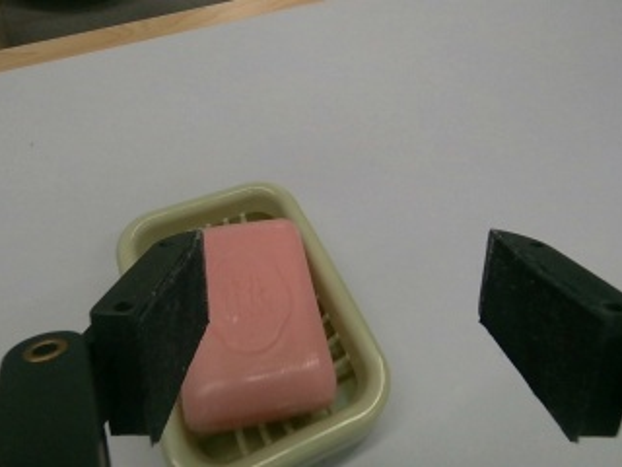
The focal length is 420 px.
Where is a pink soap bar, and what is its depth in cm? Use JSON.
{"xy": [261, 378], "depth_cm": 14.3}
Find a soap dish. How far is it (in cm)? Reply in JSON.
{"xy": [292, 442], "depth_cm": 14.2}
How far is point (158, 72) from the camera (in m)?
0.309
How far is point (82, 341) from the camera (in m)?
0.067
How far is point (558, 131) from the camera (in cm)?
28.9
